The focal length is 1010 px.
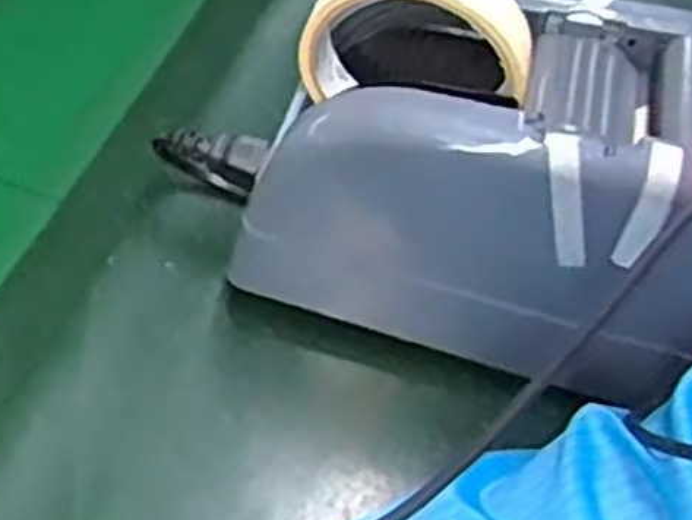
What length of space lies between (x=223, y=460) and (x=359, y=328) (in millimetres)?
89

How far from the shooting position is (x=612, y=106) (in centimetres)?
40.5

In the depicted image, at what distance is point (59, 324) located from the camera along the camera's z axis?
45.7 centimetres

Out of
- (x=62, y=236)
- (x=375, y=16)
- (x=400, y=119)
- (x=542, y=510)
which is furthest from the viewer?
(x=62, y=236)

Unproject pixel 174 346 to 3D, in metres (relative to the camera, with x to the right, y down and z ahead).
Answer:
(-0.078, 0.039, 0.463)

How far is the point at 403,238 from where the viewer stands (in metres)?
0.424

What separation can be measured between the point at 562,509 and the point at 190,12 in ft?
1.213

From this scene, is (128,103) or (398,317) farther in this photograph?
(128,103)

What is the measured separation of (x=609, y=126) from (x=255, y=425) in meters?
0.193

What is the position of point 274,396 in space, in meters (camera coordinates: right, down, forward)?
(-0.032, 0.060, 0.458)

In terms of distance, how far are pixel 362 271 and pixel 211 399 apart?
87mm

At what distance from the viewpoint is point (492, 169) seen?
380 mm

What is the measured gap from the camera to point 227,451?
43.5cm

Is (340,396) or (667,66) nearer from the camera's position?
(667,66)

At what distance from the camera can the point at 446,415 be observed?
46.4 cm

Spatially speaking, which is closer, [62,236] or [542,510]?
[542,510]

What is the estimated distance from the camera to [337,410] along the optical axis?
459 mm

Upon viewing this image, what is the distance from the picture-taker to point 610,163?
372 millimetres

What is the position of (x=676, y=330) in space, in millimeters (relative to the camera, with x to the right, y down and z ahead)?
(129, 27, 418)

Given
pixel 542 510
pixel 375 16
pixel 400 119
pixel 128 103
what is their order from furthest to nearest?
pixel 128 103 > pixel 375 16 > pixel 400 119 > pixel 542 510

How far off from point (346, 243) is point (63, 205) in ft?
0.530

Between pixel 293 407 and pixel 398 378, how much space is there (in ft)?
0.165

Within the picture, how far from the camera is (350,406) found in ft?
1.514
